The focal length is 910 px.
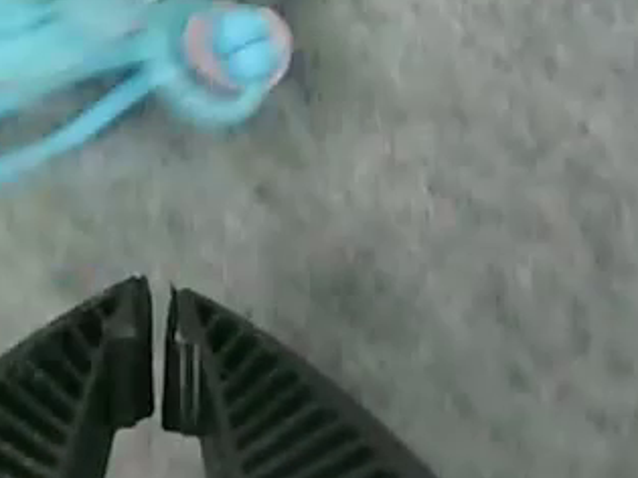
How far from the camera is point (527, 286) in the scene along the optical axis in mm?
219

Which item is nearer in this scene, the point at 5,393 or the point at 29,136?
the point at 5,393

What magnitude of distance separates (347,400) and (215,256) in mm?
94

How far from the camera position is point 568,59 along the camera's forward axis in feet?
0.746

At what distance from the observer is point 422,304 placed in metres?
0.211

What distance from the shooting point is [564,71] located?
227 mm

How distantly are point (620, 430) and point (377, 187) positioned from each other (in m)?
0.078

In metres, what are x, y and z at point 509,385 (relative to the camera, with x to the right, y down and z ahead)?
(0.042, 0.033, 0.214)

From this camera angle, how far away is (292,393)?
112 mm

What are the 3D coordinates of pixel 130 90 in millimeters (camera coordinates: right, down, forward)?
(-41, -32, 193)

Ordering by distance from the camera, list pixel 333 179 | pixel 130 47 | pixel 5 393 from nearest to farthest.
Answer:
pixel 5 393
pixel 130 47
pixel 333 179

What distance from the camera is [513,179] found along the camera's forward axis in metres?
0.221

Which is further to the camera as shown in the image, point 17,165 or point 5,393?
point 17,165

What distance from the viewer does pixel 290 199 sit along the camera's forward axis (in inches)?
8.09

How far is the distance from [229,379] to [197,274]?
0.085m

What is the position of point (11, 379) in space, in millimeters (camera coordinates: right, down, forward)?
(-36, 17, 106)

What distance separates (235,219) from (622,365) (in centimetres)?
9.6

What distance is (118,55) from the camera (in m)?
0.187

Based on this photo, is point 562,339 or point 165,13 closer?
point 165,13

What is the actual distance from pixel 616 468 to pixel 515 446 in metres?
0.024

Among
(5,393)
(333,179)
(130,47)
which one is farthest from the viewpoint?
(333,179)

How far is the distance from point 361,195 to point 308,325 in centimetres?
3.2

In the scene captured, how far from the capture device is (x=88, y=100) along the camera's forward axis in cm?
19.4
